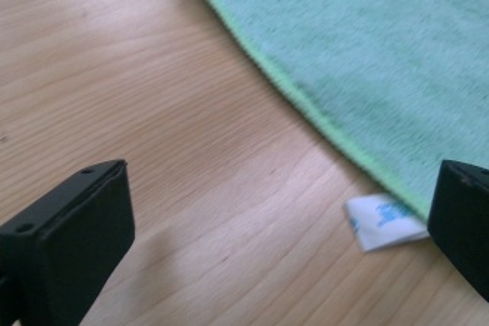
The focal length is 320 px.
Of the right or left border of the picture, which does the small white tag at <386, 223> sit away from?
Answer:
Left.
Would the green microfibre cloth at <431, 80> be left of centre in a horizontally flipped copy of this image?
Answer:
Yes.
